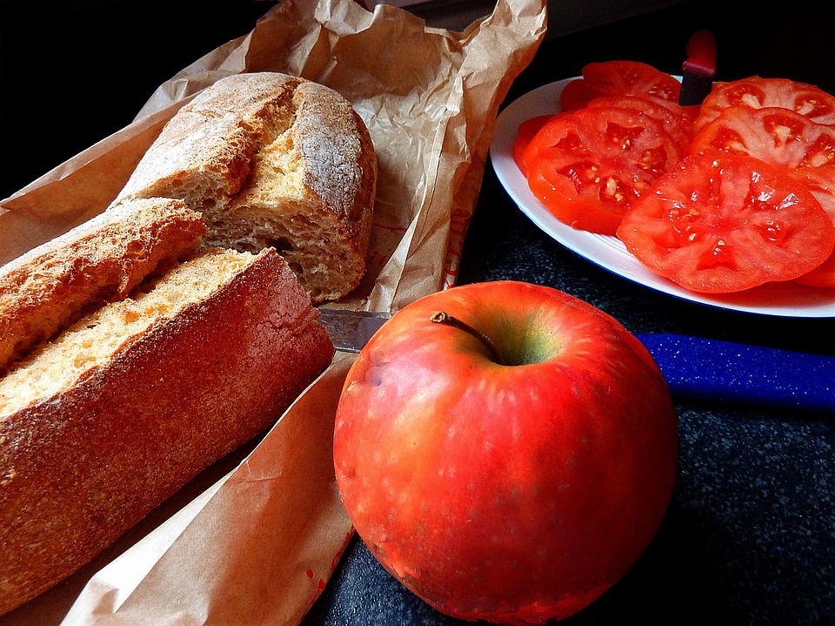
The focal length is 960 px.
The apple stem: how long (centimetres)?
Approx. 2.3 cm.
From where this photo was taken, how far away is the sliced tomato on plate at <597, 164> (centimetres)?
Approx. 39.1 cm.
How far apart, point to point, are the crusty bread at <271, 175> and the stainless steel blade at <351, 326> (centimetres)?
Approx. 7.3 cm.
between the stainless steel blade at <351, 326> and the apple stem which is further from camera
The stainless steel blade.
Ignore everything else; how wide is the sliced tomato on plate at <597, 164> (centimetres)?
Approx. 6.2 cm.
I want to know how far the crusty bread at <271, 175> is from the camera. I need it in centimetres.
Approx. 38.6 cm.
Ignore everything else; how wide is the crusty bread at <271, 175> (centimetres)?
Approx. 9.2 cm.
